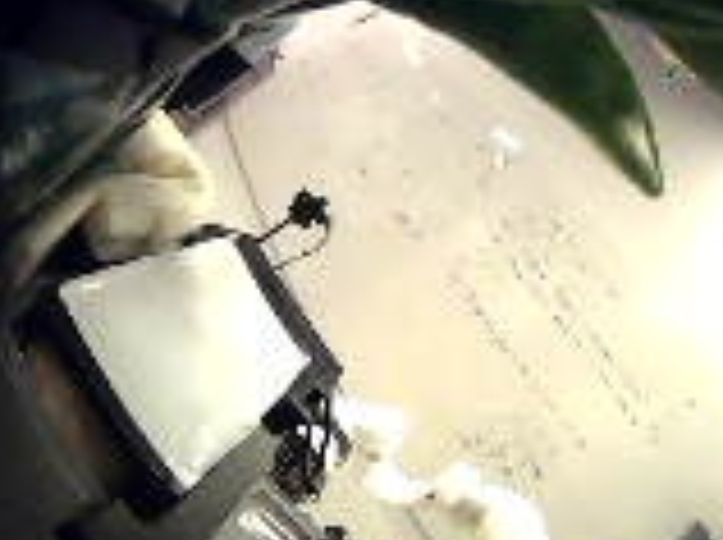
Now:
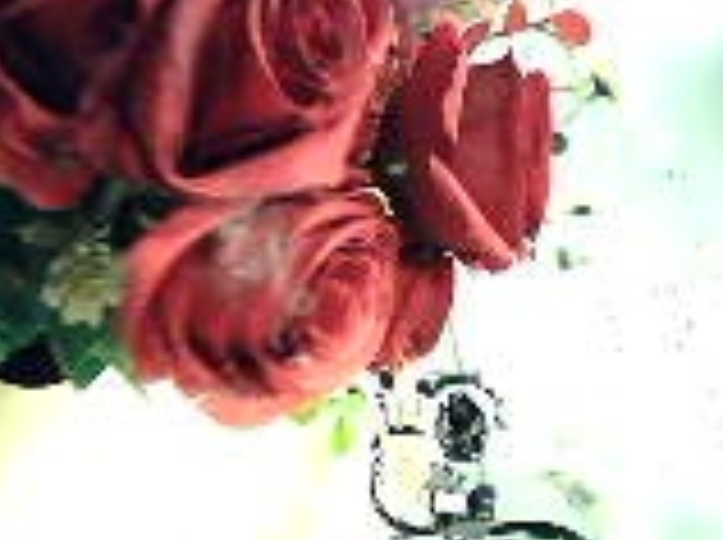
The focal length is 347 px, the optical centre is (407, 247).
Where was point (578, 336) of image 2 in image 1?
[453, 345]
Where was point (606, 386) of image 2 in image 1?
[495, 385]
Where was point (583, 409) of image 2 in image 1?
[480, 415]
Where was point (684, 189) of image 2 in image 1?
[520, 177]
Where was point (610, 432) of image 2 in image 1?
[515, 428]
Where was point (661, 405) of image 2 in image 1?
[556, 386]
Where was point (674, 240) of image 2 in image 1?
[522, 226]
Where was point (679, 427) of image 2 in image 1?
[583, 402]
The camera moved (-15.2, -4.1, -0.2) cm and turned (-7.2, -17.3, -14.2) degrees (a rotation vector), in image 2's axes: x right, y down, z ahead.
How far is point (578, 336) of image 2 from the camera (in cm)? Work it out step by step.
Same point in image 1: (453, 345)
Lens distortion: too large to triangulate
Depth ≈ 102.4 cm
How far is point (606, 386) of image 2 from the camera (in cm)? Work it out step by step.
Same point in image 1: (495, 385)
Lens distortion: too large to triangulate
Depth ≈ 92.8 cm
